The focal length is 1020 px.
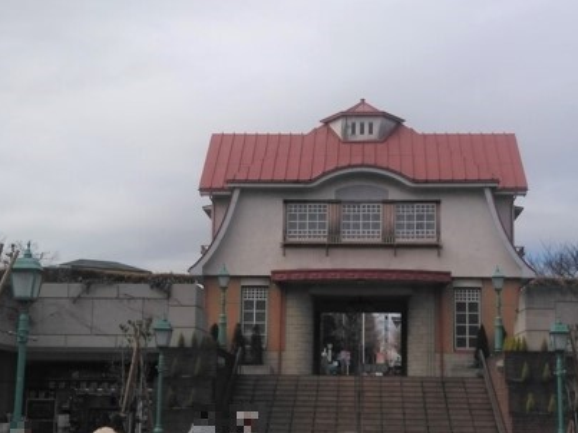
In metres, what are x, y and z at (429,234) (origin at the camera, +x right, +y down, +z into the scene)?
(4.75, 0.61, 34.22)

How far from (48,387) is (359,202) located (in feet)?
38.5

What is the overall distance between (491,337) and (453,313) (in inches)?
67.1

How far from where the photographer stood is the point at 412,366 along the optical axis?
3335cm

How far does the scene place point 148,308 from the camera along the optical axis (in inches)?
1088

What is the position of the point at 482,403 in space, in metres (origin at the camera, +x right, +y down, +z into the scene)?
(5.17, 5.00, 26.95)

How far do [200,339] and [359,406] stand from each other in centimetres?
484

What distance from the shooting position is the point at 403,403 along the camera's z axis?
1069 inches

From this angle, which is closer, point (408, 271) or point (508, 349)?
point (508, 349)

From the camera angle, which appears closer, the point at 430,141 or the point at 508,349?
the point at 508,349

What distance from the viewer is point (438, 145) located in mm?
36424

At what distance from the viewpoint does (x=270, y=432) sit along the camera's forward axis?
25.3 meters

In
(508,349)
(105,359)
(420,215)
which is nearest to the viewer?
(508,349)

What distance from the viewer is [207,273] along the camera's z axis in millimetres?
34289

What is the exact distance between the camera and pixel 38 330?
90.3 ft

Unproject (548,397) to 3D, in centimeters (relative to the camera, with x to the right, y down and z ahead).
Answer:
(592, 414, 2299)

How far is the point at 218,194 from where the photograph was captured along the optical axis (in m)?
35.9

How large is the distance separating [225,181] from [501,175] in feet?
31.3

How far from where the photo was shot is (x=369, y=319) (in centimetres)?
7158

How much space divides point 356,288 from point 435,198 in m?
4.15

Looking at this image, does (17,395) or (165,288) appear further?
(165,288)

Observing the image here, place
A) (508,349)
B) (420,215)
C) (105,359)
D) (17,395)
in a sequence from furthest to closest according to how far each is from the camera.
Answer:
1. (420,215)
2. (105,359)
3. (508,349)
4. (17,395)

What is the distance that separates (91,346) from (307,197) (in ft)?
33.9
